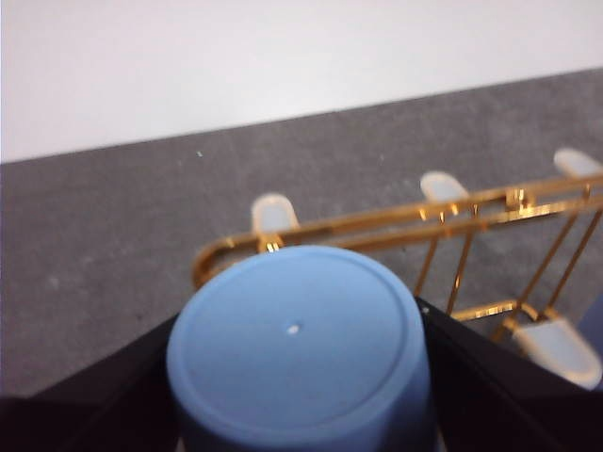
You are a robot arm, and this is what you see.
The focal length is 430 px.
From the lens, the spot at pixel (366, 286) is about 10 centimeters away.
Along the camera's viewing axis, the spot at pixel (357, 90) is 60 centimeters out.
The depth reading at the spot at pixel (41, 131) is 51 centimeters.
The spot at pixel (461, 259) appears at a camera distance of 40 centimeters.
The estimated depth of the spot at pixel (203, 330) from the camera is 9 centimeters.
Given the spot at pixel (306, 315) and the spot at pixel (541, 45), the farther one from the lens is the spot at pixel (541, 45).
